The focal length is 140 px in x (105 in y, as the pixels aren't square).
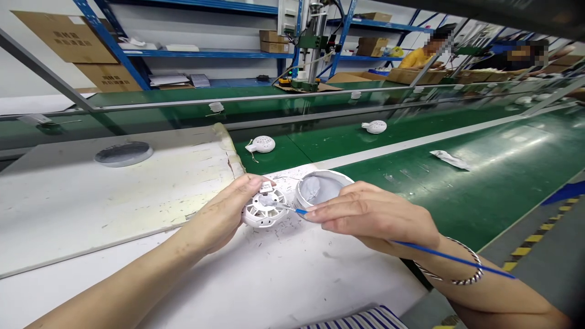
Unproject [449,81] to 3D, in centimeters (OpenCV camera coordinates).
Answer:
(156.1, -106.4, 137.5)

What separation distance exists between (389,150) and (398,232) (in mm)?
484

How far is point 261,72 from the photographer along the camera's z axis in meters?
2.294

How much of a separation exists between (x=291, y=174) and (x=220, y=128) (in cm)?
32.3

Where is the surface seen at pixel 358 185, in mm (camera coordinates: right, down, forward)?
(69, 27, 140)

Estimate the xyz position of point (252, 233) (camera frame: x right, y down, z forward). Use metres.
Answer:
(-0.062, 0.158, 0.245)

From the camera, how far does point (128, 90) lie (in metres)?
1.523

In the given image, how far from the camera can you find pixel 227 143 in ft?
1.273

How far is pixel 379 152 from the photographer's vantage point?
1.500 feet

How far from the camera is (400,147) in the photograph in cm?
49.2

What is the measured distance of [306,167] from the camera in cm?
37.5

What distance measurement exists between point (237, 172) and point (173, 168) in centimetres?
15.8

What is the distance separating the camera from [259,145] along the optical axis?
0.396 metres

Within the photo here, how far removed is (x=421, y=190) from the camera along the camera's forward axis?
34.9 cm

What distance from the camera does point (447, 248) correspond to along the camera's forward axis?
0.452 feet

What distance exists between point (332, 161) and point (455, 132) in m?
0.564

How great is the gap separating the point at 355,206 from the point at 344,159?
1.096ft
